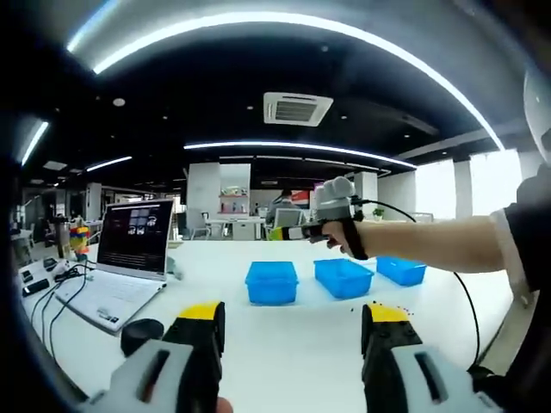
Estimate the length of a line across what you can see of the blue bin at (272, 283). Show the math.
True size: about 11.6 cm
Edge pixels: (245, 283), (297, 283)
Apparent size = 297 - 245 = 52 px
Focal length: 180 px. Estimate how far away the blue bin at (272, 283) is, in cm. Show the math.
Depth = focal length * true size / apparent size = 180 * 11.6 / 52 = 40.2 cm
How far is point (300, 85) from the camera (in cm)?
185.7
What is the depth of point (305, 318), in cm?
32.1
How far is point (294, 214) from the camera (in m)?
2.91
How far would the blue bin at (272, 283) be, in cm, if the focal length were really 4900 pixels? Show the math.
Depth = focal length * true size / apparent size = 4900 * 11.6 / 52 = 1093.1 cm
